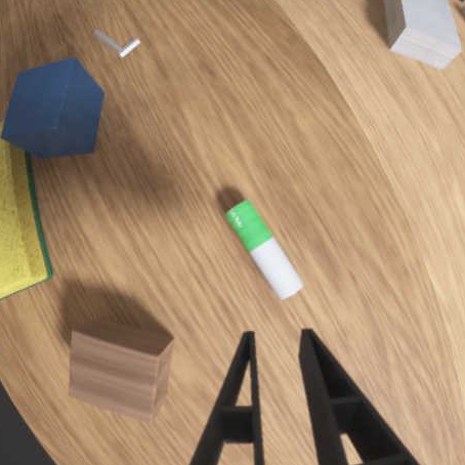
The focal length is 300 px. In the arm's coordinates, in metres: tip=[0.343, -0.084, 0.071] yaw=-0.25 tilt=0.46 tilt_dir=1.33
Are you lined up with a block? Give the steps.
Block: at (120, 368)
Going straight down, the gripper lands at: (263, 307)
Error right in the image ≈ -0.067 m
Error up in the image ≈ -0.023 m
Image right, in the arm's axes = (cos(yaw), sin(yaw)) = (cos(-0.25), sin(-0.25)) = (0.969, -0.247)
Image up, in the arm's axes = (-sin(yaw), cos(yaw)) = (0.247, 0.969)
Move = error right × image right + error up × image up = -0.067 × (0.969, -0.247) + (-0.023) × (0.247, 0.969) = (-0.071, -0.006) m
Goal = tip + move = (0.343, -0.084) + (-0.071, -0.006) = (0.272, -0.090) m
Distance to move = √((-0.071)² + (-0.006)²) = 0.071 m
Lined up (within 0.02 m)? 0.071 ≥ 0.02, so no
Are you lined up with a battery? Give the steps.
Battery: at (264, 249)
Going straight down, the gripper lands at: (263, 307)
Error right in the image ≈ 0.001 m
Error up in the image ≈ 0.030 m
Image right, in the arm's axes = (cos(yaw), sin(yaw)) = (cos(-0.25), sin(-0.25)) = (0.969, -0.247)
Image up, in the arm's axes = (-sin(yaw), cos(yaw)) = (0.247, 0.969)
Move = error right × image right + error up × image up = 0.001 × (0.969, -0.247) + 0.030 × (0.247, 0.969) = (0.008, 0.029) m
Goal = tip + move = (0.343, -0.084) + (0.008, 0.029) = (0.351, -0.055) m
Distance to move = √(0.008² + 0.029²) = 0.030 m
Lined up (within 0.02 m)? 0.030 ≥ 0.02, so no
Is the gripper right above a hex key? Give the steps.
Hex key: at (116, 45)
Going straight down, the gripper lands at: (263, 307)
Error right in the image ≈ -0.090 m
Error up in the image ≈ 0.164 m
Image right, in the arm's axes = (cos(yaw), sin(yaw)) = (cos(-0.25), sin(-0.25)) = (0.969, -0.247)
Image up, in the arm's axes = (-sin(yaw), cos(yaw)) = (0.247, 0.969)
Move = error right × image right + error up × image up = -0.090 × (0.969, -0.247) + 0.164 × (0.247, 0.969) = (-0.047, 0.181) m
Goal = tip + move = (0.343, -0.084) + (-0.047, 0.181) = (0.296, 0.097) m
Distance to move = √((-0.047)² + 0.181²) = 0.187 m
Lined up (within 0.02 m)? 0.187 ≥ 0.02, so no
